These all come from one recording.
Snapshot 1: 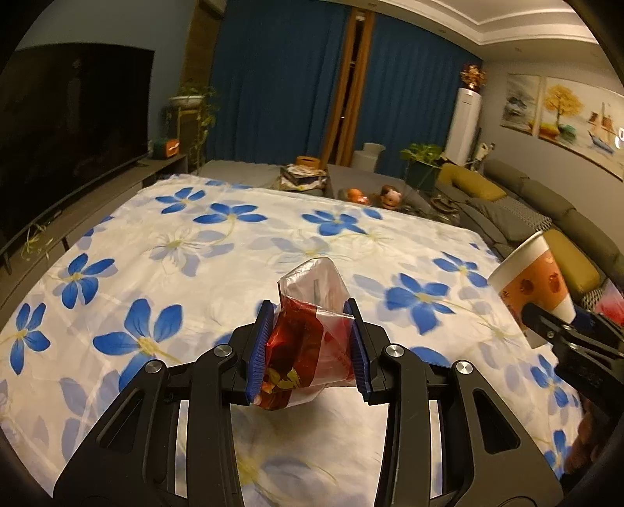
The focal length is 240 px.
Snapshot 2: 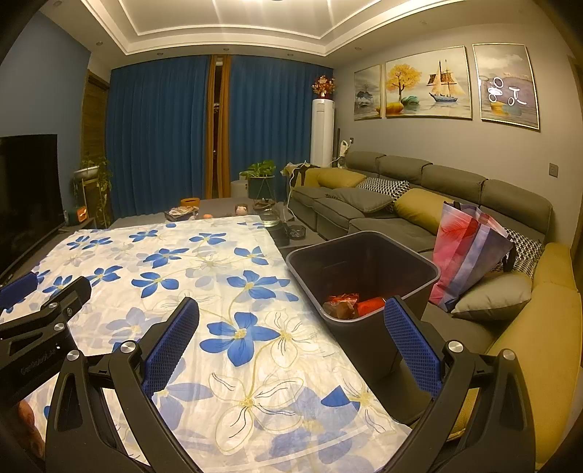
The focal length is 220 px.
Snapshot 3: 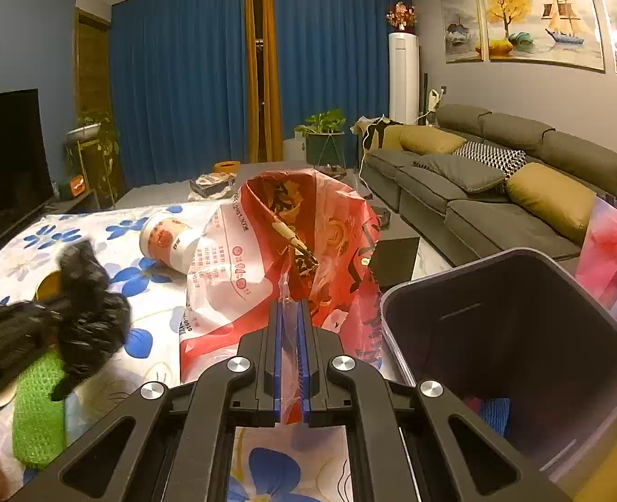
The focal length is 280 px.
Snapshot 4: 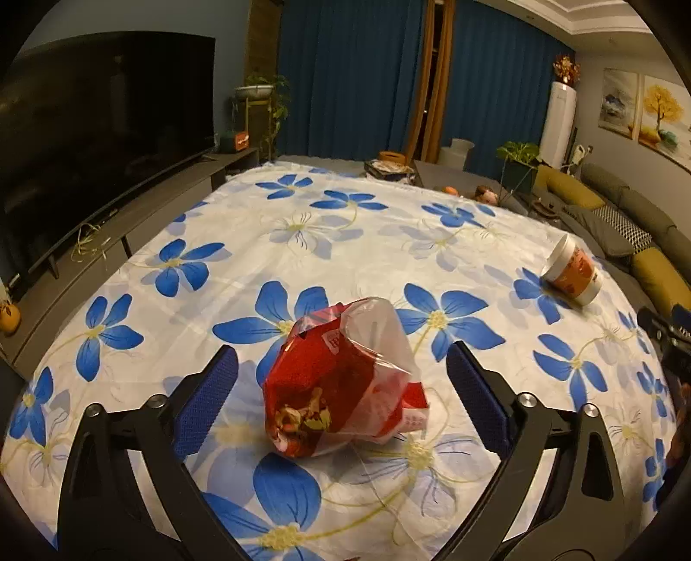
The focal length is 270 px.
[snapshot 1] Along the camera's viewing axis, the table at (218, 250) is 0.29 m out.
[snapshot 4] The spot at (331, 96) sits 2.50 m from the camera.
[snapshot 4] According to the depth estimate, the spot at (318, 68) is 2.29 m from the camera.
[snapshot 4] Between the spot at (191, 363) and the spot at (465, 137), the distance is 3.28 m.
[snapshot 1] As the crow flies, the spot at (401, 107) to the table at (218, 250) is 3.20 m.
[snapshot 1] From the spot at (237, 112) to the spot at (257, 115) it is 0.28 m.
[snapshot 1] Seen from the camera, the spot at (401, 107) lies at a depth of 2.54 m.
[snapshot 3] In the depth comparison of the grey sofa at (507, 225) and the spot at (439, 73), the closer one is the grey sofa at (507, 225).
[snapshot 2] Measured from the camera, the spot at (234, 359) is 0.25 m away.
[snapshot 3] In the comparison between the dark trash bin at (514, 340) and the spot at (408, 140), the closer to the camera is the dark trash bin at (514, 340).
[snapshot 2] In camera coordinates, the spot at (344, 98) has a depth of 2.99 m.
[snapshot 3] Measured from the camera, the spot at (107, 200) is 1.91 m away.
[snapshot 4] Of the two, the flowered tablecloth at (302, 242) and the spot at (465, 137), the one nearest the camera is the flowered tablecloth at (302, 242).
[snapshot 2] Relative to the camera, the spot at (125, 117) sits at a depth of 2.28 m.
